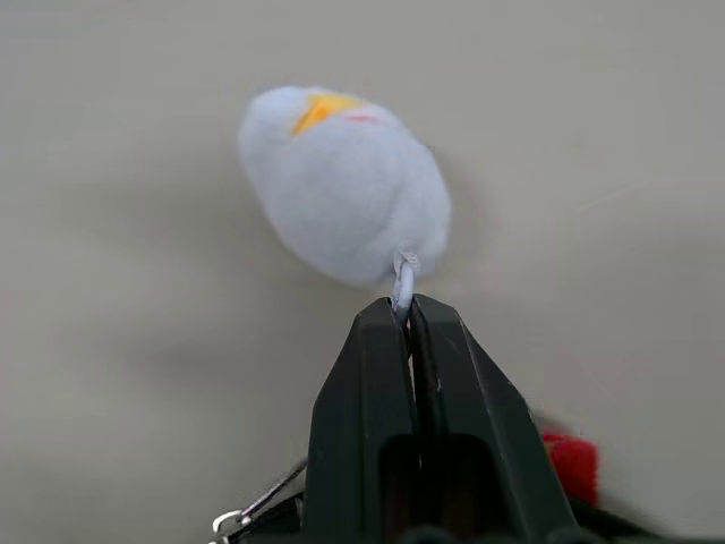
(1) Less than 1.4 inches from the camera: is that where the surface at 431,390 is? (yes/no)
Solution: No
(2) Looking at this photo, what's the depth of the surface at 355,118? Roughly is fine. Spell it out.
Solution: Five inches
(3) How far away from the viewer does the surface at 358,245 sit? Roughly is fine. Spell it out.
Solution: Four inches
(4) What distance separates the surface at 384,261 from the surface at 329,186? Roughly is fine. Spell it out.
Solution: One inch
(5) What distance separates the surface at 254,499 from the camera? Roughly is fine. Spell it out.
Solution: Four inches
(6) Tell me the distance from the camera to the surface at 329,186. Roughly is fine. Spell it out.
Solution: Four inches
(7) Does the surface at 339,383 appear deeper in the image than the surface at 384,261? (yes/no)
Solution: No
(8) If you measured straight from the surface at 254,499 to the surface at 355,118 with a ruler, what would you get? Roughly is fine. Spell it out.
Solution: Four inches
